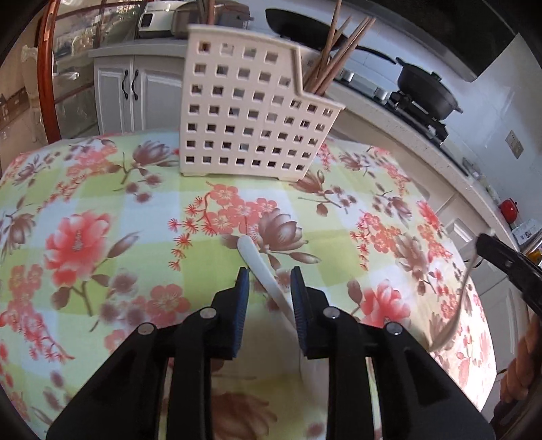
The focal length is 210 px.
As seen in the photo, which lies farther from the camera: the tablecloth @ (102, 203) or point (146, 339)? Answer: the tablecloth @ (102, 203)
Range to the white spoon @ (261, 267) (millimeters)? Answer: It's 161 mm away.
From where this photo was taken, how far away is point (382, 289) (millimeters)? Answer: I'd estimate 183 mm.
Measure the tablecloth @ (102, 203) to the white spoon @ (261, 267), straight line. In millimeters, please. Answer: Straight line: 161 mm.
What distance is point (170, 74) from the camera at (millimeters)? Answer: Somewhere near 472 mm.
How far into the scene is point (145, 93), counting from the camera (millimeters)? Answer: The camera is 541 mm from point (145, 93).
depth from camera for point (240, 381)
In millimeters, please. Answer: 105 mm or so.
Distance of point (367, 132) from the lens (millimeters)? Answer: It's roughly 408 mm from the lens.
